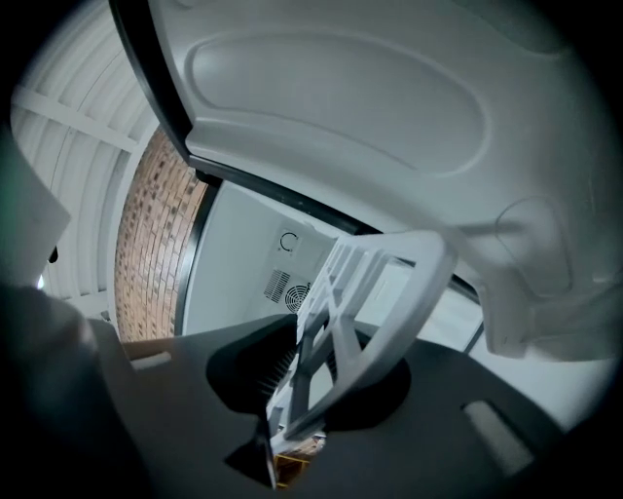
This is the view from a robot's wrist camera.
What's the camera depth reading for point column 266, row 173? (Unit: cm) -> 7.1 cm, roughly.
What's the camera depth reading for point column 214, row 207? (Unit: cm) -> 15.7 cm, roughly.
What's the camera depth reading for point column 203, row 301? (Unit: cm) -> 19.9 cm, roughly.
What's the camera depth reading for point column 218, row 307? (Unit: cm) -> 24.4 cm, roughly.
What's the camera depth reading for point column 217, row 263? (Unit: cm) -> 20.0 cm, roughly.
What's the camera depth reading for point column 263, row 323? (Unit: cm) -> 7.8 cm, roughly.
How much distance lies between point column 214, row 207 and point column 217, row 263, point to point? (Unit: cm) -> It's about 8.9 cm.
